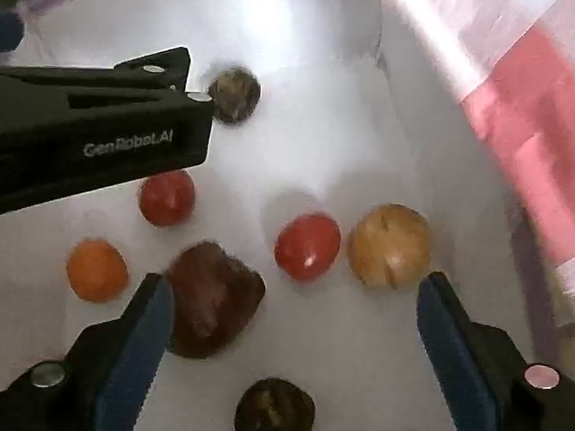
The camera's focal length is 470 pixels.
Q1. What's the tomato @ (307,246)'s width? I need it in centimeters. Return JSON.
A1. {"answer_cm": 4.0}

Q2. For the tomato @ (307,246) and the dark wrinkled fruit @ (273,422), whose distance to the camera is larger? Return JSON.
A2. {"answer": "tomato"}

